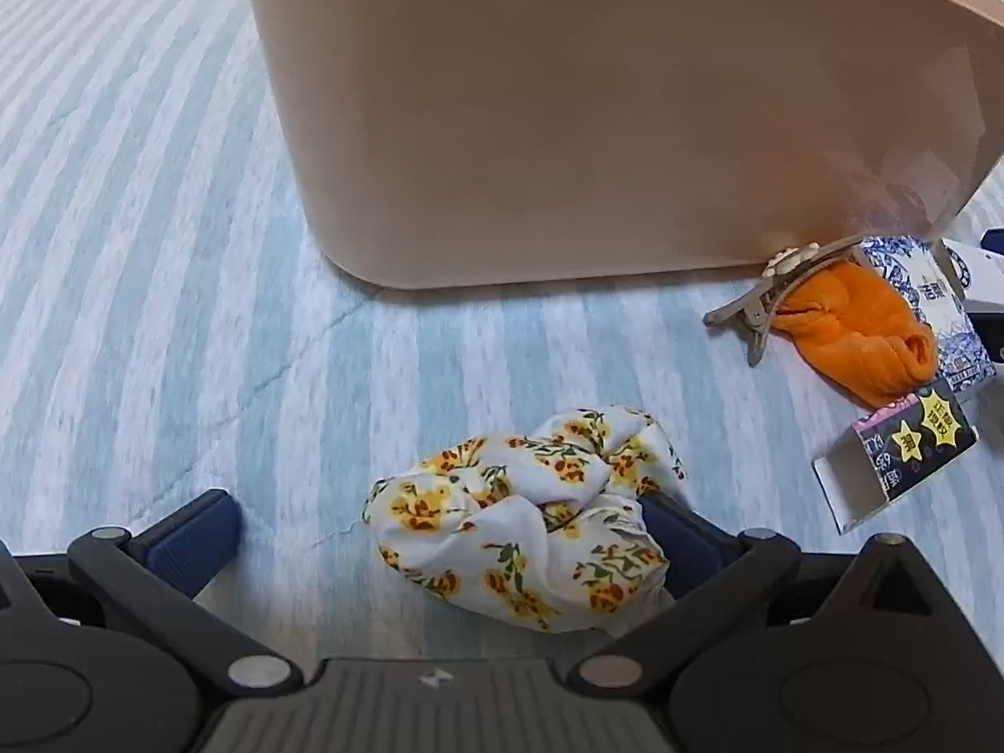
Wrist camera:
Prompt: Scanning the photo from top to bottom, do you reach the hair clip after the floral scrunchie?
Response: no

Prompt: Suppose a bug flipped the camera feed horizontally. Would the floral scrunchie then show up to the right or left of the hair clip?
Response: right

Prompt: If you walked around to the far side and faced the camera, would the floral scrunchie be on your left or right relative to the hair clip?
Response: right

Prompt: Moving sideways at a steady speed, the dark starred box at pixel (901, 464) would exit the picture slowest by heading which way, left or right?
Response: left

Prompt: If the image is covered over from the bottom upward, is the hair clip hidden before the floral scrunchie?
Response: no

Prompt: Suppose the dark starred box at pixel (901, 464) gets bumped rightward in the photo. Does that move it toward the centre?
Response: no

